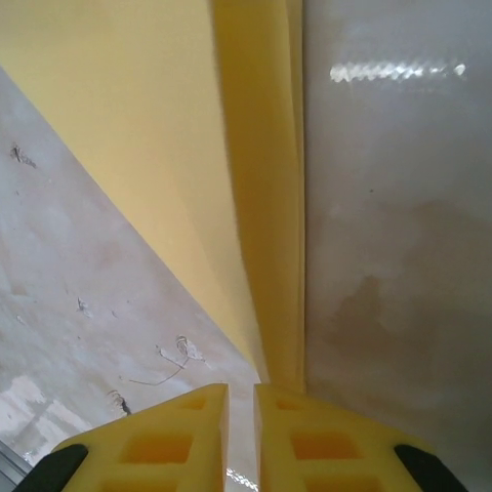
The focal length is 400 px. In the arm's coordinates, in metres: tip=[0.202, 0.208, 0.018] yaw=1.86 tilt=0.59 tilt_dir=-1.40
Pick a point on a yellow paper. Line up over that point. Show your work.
Yellow paper: at (120, 74)
Where the gripper would land: (261, 382)
Gap right in the image ≈ -0.035 m
Gap up in the image ≈ 0.071 m
Image right, in the arm's axes = (cos(yaw), sin(yaw)) = (cos(1.86), sin(1.86)) = (-0.285, 0.958)
Image up, in the arm's axes = (-sin(yaw), cos(yaw)) = (-0.958, -0.285)
Move = gap right × image right + gap up × image up = -0.035 × (-0.285, 0.958) + 0.071 × (-0.958, -0.285) = (-0.058, -0.054) m
New position = tip + move = (0.202, 0.208) + (-0.058, -0.054) = (0.144, 0.154) m
Distance to move = √((-0.058)² + (-0.054)²) = 0.079 m
Lined up before the move (within 0.02 m)? 0.079 ≥ 0.02, so no
